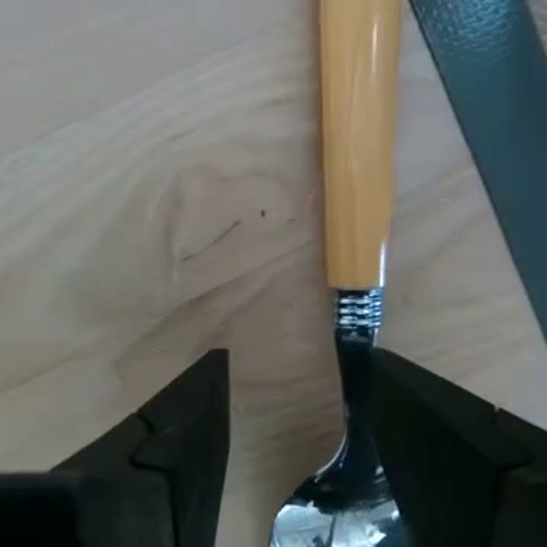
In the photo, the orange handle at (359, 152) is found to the right of the gripper.
